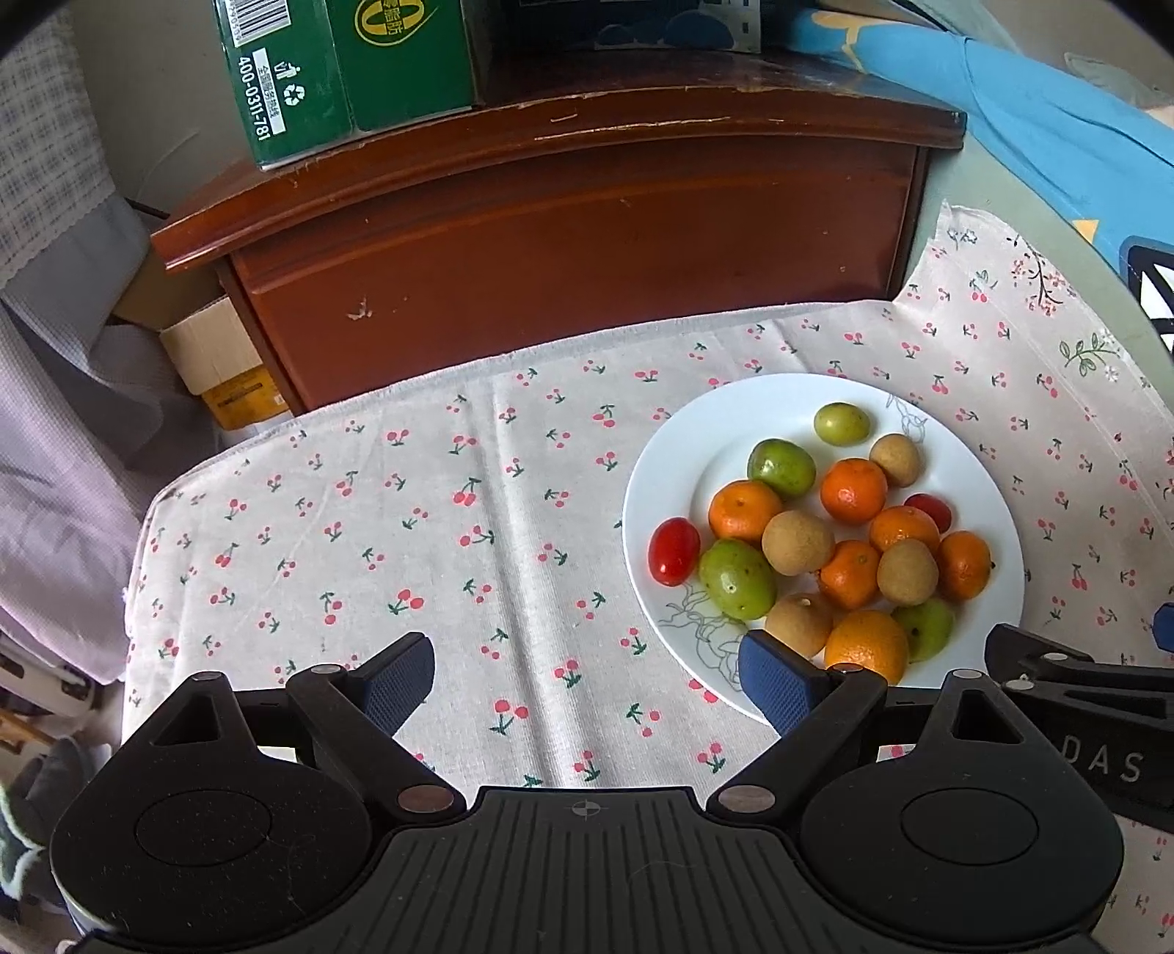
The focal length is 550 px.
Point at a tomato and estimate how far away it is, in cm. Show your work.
Location: (674, 548)
Opposite edges: (674, 517), (674, 585)
Span in pixels = 585 − 517 = 68 px
Actual span ≈ 2.9 cm
Depth = focal length × actual span / span in pixels = 550 × 2.9 / 68 = 23.5 cm
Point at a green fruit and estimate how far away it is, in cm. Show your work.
Location: (735, 574)
Opposite edges: (712, 545), (765, 614)
Span in pixels = √((765 − 712)² + (614 − 545)²) = 87 px
Actual span ≈ 3.6 cm
Depth = focal length × actual span / span in pixels = 550 × 3.6 / 87 = 22.8 cm
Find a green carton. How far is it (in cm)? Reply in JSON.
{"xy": [323, 74], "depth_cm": 16.5}
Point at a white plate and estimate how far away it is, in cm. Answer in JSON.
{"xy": [703, 445], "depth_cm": 27.6}
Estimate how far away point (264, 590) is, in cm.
25.6
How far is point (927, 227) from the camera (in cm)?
30.8
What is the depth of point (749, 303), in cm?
34.6
